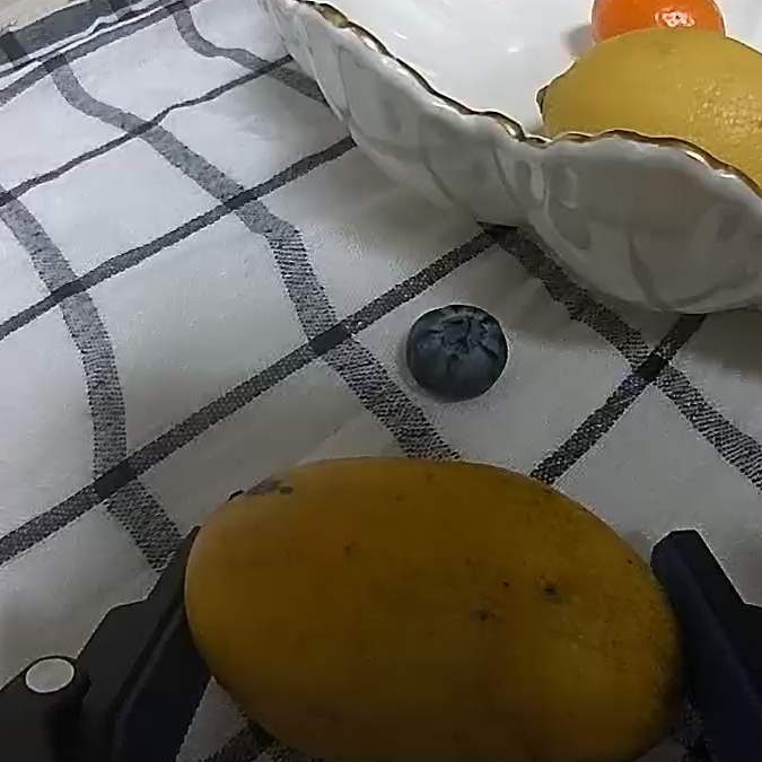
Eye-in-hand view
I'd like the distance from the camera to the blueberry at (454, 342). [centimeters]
14.2

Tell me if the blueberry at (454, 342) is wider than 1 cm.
yes

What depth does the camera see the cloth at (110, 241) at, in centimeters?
17.5

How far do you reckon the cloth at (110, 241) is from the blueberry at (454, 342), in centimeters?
10.5

